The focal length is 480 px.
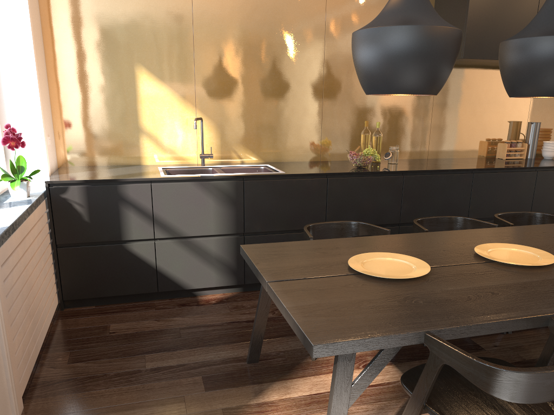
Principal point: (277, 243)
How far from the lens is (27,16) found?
2932mm

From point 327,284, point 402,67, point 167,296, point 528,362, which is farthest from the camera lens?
point 167,296

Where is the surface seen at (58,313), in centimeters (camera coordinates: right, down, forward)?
(-147, 47, 321)

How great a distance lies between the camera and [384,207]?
3711 millimetres

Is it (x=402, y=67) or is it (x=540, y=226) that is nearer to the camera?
(x=402, y=67)

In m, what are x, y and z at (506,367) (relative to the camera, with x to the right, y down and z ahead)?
(0.64, 0.35, 1.34)

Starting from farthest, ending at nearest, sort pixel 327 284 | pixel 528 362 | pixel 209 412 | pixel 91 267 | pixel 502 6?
pixel 502 6 > pixel 91 267 > pixel 528 362 > pixel 209 412 > pixel 327 284

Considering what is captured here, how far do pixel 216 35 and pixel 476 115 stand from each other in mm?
2522

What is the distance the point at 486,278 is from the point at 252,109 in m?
2.53

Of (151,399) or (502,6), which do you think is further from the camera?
(502,6)

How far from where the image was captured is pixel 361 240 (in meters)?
2.54

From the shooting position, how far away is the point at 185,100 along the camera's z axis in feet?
12.3

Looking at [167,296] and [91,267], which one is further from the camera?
[167,296]

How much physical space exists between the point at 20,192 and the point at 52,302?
2.38 feet

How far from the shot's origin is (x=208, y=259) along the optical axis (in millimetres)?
3440

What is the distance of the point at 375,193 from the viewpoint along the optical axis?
3.66 m

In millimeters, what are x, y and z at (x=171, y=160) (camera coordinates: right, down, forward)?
(-850, -673, 3863)

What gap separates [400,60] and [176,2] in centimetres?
248

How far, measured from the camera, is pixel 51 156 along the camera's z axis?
3399mm

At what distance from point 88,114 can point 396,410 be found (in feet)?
9.77

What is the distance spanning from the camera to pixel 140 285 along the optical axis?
336 cm

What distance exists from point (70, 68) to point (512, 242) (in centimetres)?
318

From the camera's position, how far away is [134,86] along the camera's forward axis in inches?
143
